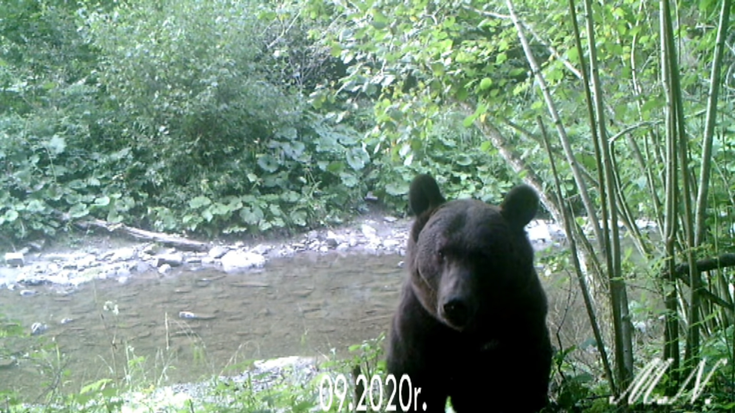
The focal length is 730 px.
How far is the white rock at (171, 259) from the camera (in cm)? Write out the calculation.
Endpoints: (156, 259), (183, 259)
Physical span ≈ 36.4 cm
Apparent span = 183 − 156 = 27 px
Distance = focal length × physical span ÷ apparent span = 730 × 36.4 ÷ 27 = 984.1 cm
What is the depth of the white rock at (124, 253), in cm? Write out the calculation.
Endpoints: (113, 255), (136, 253)
Physical span ≈ 31.6 cm
Apparent span = √((136 − 113)² + (255 − 253)²) = 23 px
Distance = focal length × physical span ÷ apparent span = 730 × 31.6 ÷ 23 = 1003.0 cm
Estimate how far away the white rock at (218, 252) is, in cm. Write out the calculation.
Endpoints: (208, 251), (228, 250)
Physical span ≈ 28.1 cm
Apparent span = √((228 − 208)² + (251 − 250)²) = 20 px
Distance = focal length × physical span ÷ apparent span = 730 × 28.1 ÷ 20 = 1025.7 cm
